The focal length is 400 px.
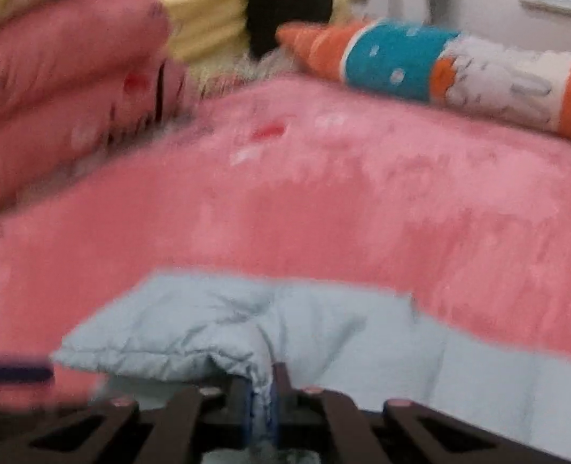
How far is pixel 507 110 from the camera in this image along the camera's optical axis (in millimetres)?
617

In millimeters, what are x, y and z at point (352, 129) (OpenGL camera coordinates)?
(108, 166, -620)

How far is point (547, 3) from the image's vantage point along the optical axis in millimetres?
1488

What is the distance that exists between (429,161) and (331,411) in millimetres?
469

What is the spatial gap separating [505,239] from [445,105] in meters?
0.46

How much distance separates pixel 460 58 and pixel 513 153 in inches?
11.32

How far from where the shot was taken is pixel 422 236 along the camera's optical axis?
359mm

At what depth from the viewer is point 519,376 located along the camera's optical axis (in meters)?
0.17

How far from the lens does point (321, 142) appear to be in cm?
57.9

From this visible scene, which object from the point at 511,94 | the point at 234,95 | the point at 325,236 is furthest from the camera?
the point at 234,95

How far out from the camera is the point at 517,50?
0.67 meters

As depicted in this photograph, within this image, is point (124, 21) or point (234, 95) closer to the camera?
point (124, 21)

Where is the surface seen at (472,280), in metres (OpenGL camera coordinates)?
(0.153, -0.036, -0.299)

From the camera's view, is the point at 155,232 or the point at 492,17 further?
the point at 492,17

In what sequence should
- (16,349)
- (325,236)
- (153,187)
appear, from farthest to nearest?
(153,187)
(325,236)
(16,349)

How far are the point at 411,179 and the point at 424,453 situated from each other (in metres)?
0.42

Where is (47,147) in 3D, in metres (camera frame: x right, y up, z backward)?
(-0.373, 0.144, -0.542)

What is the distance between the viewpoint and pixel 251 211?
431 millimetres

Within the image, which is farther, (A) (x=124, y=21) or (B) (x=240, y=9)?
(B) (x=240, y=9)

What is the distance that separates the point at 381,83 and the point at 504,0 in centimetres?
163.2

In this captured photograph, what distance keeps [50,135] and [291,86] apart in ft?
1.93

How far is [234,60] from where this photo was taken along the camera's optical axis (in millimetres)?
1171

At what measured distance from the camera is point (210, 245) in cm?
38.2
